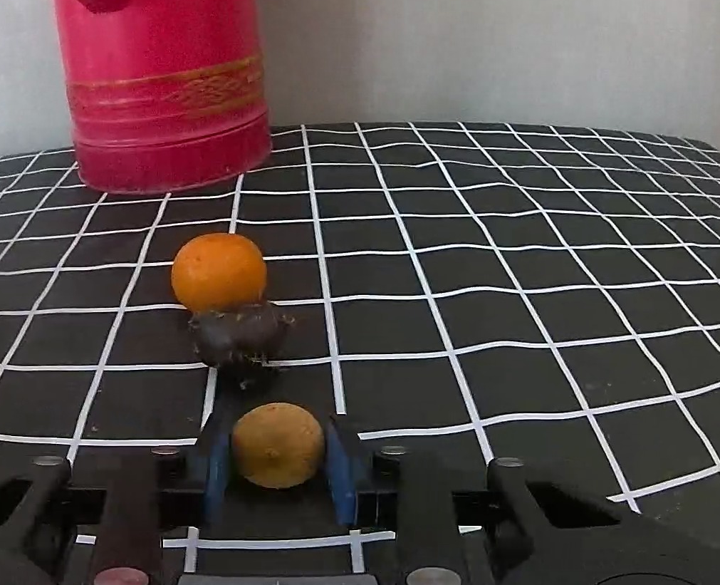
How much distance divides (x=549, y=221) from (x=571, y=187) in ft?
0.219

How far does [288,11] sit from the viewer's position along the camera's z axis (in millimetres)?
397

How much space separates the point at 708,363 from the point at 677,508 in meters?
0.088

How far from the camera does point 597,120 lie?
19.20 inches

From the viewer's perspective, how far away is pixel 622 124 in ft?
1.617

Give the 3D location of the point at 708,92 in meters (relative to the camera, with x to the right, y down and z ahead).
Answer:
(0.411, -0.224, 0.484)

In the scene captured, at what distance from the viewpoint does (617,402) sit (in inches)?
7.26

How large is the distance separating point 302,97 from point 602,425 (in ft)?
1.201

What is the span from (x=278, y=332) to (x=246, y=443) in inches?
2.40

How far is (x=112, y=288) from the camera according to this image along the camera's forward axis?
9.05 inches

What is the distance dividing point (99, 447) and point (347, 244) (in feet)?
0.518

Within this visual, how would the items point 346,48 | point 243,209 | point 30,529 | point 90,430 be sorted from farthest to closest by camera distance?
point 346,48 → point 243,209 → point 90,430 → point 30,529

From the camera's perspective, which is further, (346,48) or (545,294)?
(346,48)

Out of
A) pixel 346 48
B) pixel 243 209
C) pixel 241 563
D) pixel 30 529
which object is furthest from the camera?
pixel 346 48

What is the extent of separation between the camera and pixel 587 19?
431 mm

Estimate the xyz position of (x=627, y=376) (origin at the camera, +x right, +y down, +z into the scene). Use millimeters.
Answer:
(110, 33, 196)

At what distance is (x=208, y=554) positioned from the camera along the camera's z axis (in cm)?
12.9

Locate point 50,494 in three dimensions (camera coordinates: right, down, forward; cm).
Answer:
(-4.8, 3.3, 7.0)

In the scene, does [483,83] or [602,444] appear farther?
[483,83]

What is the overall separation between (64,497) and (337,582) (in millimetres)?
50

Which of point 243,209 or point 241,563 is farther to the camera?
point 243,209

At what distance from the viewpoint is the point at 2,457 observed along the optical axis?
14.4 centimetres

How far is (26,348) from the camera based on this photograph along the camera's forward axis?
0.191 m
